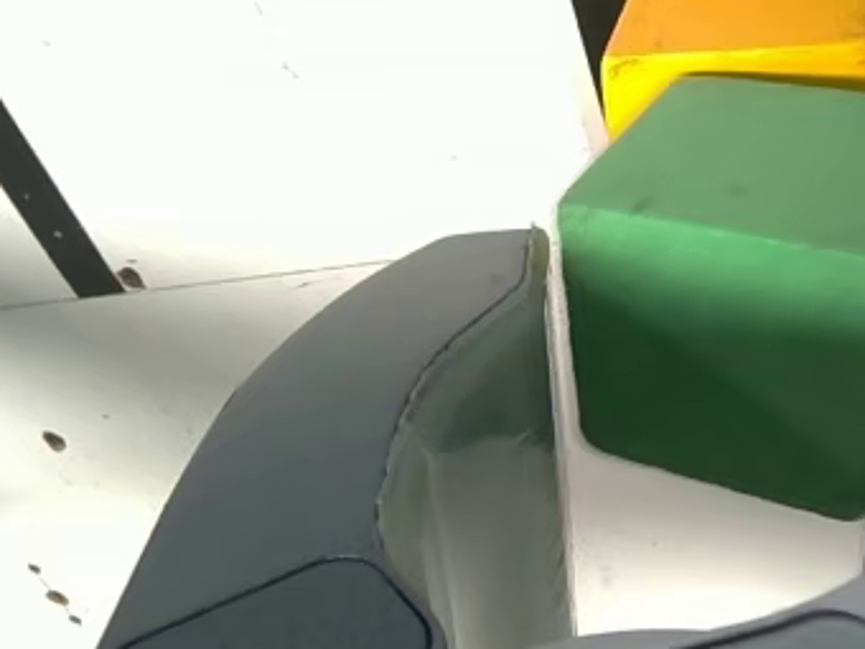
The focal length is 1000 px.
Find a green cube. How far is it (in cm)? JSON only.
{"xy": [741, 240], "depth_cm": 10.3}
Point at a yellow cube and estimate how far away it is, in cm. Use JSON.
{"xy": [792, 13], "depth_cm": 15.0}
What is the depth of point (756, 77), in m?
0.14
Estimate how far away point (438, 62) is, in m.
0.24
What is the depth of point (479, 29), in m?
0.24
